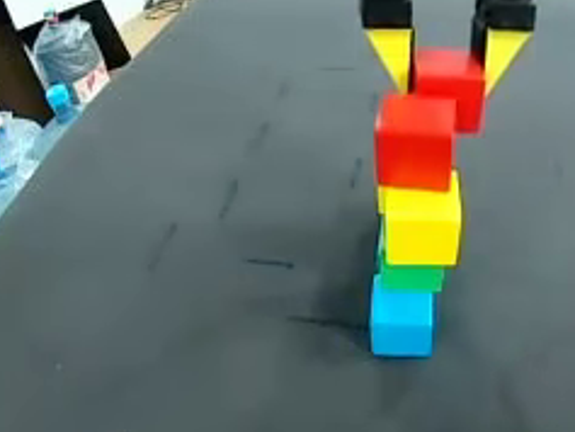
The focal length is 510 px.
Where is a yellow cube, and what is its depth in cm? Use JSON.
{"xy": [423, 219], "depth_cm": 20.2}
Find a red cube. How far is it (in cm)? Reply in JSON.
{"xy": [411, 122], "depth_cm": 19.3}
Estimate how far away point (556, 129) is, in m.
0.363
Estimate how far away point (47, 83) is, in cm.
181.4
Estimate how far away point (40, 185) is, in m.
0.403
